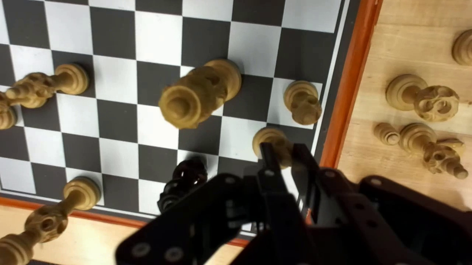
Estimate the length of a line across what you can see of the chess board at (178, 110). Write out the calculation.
True size ≈ 29.9 cm
Opposite edges: (16, 110), (332, 110)
Size in the image = 332 - 16 = 316 px
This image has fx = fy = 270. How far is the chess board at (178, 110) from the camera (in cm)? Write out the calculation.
Distance = focal length * true size / size in the image = 270 * 29.9 / 316 = 25.5 cm
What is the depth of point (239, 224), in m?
0.12
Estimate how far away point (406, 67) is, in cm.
22.5
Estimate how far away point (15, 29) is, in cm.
23.8
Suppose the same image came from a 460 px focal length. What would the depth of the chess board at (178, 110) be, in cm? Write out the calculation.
Distance = focal length * true size / size in the image = 460 * 29.9 / 316 = 43.5 cm
